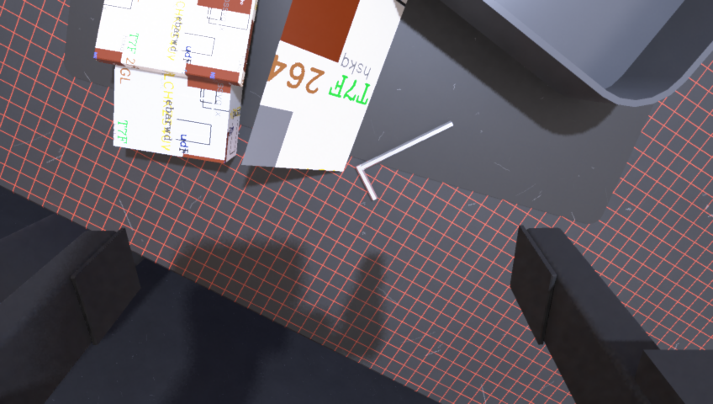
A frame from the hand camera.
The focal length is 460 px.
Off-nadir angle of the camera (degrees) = 16°
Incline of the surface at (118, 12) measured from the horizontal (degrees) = 20°
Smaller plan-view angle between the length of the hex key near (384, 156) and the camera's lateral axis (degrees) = 26°
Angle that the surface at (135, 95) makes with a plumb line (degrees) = 90°
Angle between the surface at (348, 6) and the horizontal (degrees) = 53°
